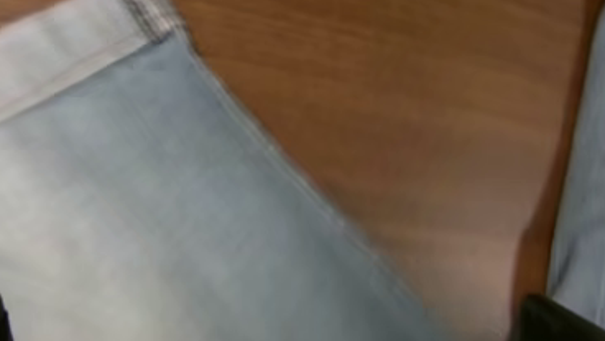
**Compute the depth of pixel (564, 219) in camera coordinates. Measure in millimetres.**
The depth is 308 millimetres.

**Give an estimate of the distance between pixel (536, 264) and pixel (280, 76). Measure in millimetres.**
Close to 171 millimetres.

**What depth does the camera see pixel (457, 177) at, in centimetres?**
Its depth is about 28.6 centimetres.

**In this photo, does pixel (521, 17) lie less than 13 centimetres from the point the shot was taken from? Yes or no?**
no

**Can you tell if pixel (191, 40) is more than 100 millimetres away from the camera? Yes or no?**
yes

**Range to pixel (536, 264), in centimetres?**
Maybe 29.9 centimetres.

